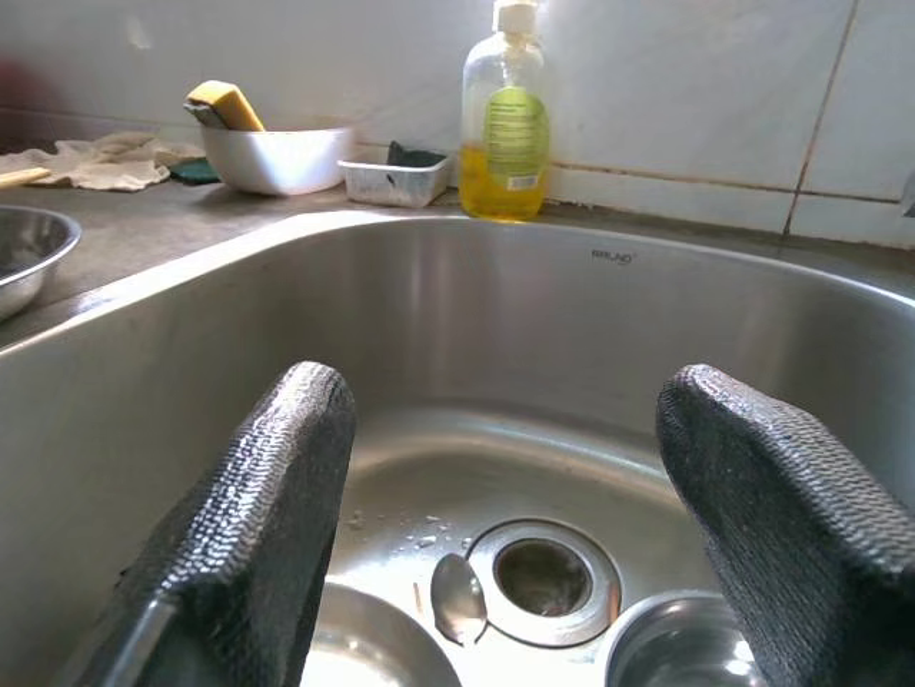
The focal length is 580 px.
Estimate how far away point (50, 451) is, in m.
0.26
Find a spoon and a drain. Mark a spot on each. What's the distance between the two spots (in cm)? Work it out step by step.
Spoon: at (458, 598), depth ≈ 38.1 cm
Drain: at (543, 578), depth ≈ 40.5 cm
Difference in the image plane ≈ 6.0 cm
Depth difference = 40.5 - 38.1 = 2.4 cm
Total distance = sqrt(difference in the image plane^2 + depth difference^2) = sqrt(6.0^2 + 2.4^2) = 6.5 cm
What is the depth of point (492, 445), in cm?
49.3
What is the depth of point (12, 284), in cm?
24.4
